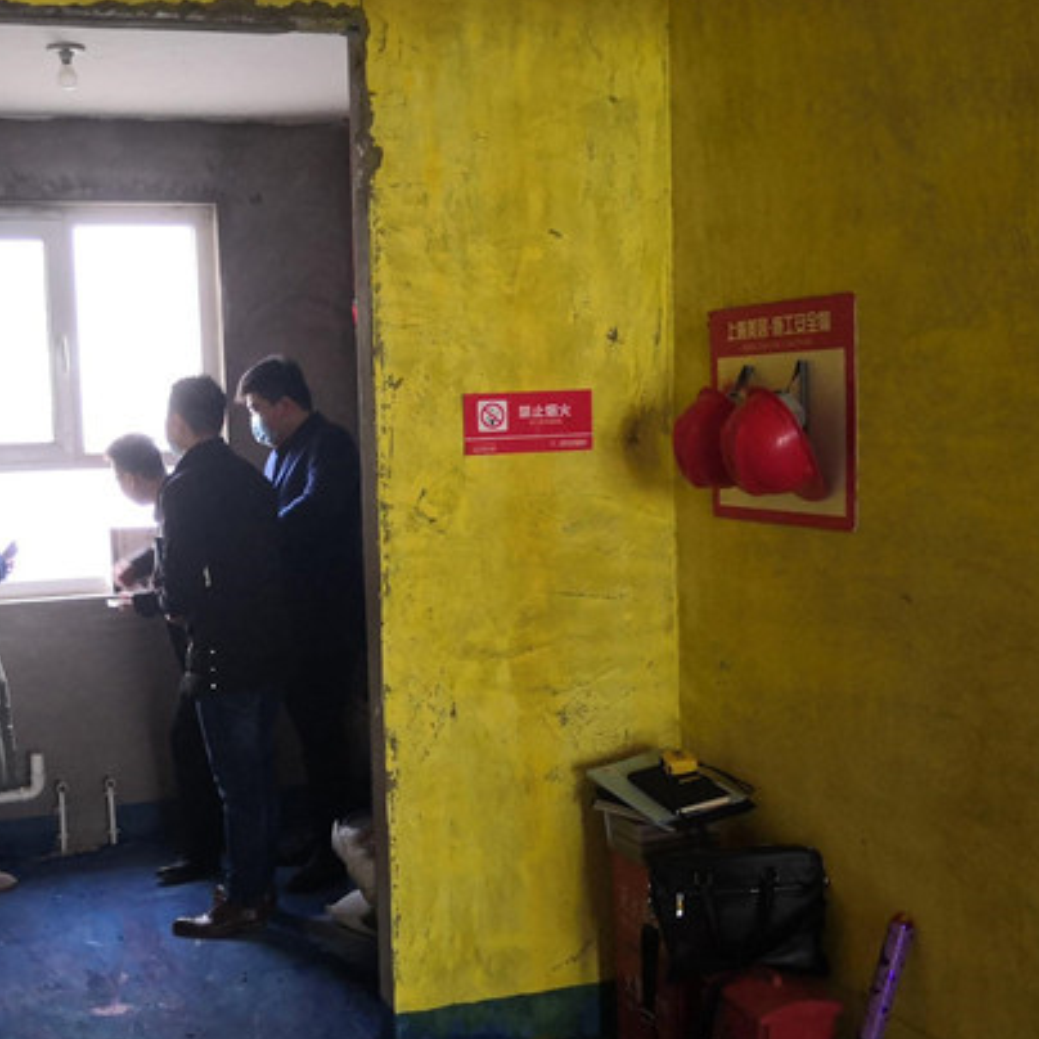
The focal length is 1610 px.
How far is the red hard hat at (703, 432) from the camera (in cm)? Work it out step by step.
Endpoints: (704, 387), (701, 489)
Real span ≈ 23.5 cm
Span in pixels = √((704 - 701)² + (489 - 387)²) = 102 px
Depth = focal length · real span / span in pixels = 1610 · 23.5 / 102 = 370.9 cm
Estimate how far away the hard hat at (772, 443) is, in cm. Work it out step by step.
Endpoints: (767, 388), (767, 496)
Real span ≈ 23.4 cm
Span in pixels = 496 - 388 = 108 px
Depth = focal length · real span / span in pixels = 1610 · 23.4 / 108 = 348.8 cm
